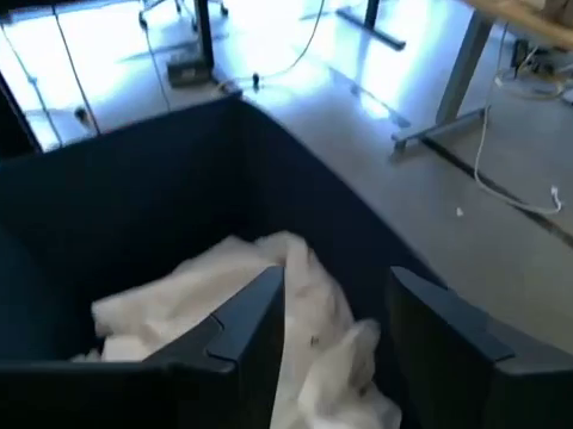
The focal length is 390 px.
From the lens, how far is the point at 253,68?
99.64 inches

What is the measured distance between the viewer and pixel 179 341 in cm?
6.4

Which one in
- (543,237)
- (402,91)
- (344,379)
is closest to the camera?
(344,379)

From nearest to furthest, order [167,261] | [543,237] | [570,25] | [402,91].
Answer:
1. [167,261]
2. [570,25]
3. [543,237]
4. [402,91]

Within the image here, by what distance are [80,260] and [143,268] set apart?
6.9cm

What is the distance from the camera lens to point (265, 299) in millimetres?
81

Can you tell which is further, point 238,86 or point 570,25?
point 238,86

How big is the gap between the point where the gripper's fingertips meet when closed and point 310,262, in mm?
256

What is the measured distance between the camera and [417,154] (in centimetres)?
208.3

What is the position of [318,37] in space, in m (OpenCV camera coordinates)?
(0.240, -1.327, 2.881)

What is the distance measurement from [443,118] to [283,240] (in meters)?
1.982

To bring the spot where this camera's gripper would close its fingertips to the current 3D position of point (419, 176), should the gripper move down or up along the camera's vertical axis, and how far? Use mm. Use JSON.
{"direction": "up", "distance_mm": 212}

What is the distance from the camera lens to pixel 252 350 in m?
0.064

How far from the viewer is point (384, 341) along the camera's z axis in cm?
31.4

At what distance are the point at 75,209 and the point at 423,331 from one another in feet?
1.169

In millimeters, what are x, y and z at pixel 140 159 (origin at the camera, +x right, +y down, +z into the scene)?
(-134, -51, 359)

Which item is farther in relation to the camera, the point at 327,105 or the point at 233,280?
the point at 327,105

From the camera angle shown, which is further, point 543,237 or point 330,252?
point 543,237

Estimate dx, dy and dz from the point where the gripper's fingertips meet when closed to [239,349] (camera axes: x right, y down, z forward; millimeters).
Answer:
(-22, 2, -48)

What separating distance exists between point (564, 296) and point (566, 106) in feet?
5.129

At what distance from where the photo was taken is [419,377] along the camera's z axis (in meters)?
0.082

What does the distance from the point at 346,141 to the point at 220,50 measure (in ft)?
3.885

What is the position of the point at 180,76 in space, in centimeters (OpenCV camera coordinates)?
(-64.0, -83.8, 237.0)

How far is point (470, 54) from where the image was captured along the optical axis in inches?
70.11

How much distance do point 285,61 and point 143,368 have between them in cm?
279.6

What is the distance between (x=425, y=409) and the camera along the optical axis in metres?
0.079

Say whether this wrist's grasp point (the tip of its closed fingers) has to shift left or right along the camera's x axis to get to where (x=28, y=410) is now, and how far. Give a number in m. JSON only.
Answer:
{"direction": "left", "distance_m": 0.038}
